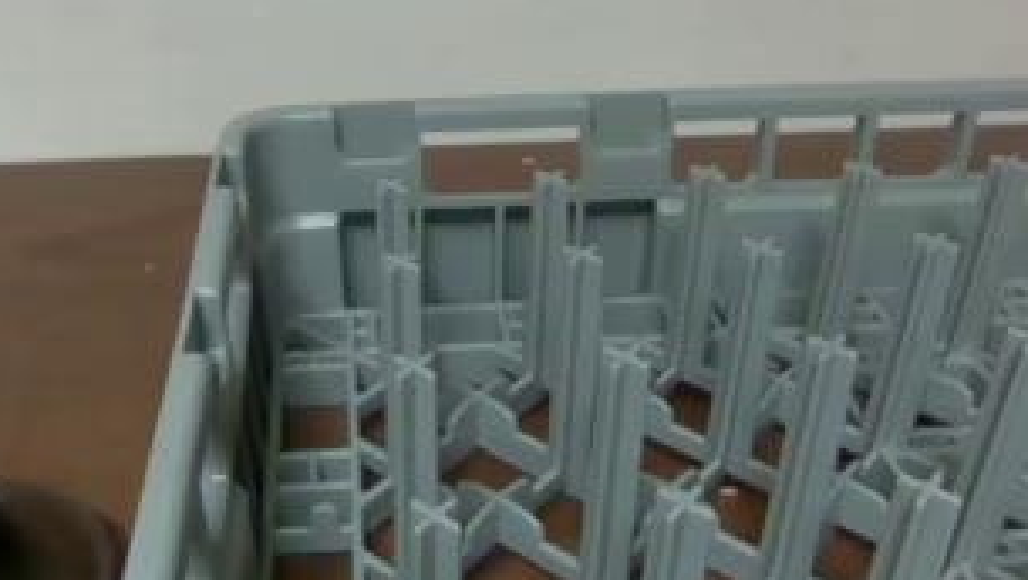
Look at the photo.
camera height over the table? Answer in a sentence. It's 25.1 centimetres up.
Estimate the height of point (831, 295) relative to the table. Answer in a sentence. It's 3.3 centimetres up.
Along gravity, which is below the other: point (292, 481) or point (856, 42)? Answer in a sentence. It's point (292, 481).
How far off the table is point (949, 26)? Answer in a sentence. It's 6.0 centimetres up.
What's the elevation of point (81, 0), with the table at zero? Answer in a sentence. It's 8.9 centimetres up.
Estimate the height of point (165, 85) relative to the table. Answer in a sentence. Its height is 4.1 centimetres.
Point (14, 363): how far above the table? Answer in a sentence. Its height is 0.0 centimetres.
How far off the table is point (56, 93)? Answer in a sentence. It's 3.9 centimetres up.
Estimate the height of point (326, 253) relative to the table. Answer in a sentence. Its height is 4.6 centimetres.
